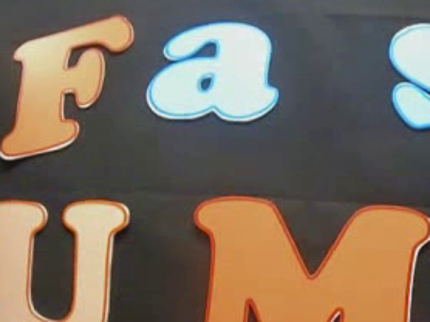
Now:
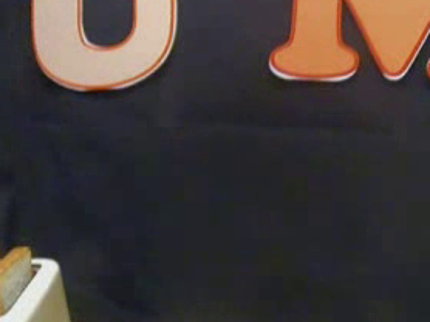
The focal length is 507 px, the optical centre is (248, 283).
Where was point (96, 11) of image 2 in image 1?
[43, 282]
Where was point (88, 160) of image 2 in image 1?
out of view
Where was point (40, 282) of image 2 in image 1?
out of view
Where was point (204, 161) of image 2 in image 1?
out of view
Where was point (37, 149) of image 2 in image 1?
out of view
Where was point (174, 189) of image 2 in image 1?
out of view
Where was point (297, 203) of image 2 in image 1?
out of view
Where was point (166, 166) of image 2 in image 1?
out of view
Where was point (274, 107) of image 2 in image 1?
out of view
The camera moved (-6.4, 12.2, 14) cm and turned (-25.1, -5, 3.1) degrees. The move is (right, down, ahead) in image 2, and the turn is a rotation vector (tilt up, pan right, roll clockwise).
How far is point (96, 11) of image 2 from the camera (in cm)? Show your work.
In image 1: (43, 282)
Lens distortion: too large to triangulate
Depth by eye: about 63.2 cm
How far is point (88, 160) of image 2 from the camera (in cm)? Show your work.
In image 1: out of view, so can't triangulate
Depth by eye: about 75.5 cm
